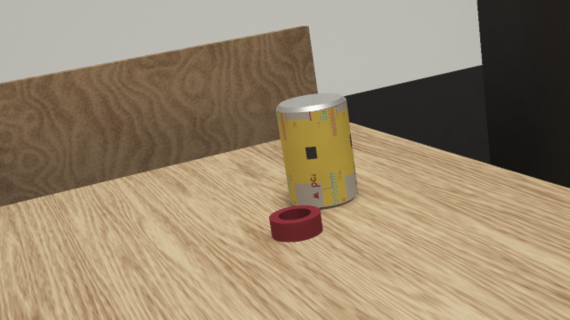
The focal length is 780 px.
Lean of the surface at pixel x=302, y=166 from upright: 0 degrees
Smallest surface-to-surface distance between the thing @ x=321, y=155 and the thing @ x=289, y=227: 3 cm
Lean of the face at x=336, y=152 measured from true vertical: 0 degrees
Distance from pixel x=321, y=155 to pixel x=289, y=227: 10 cm
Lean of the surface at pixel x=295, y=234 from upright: 0 degrees
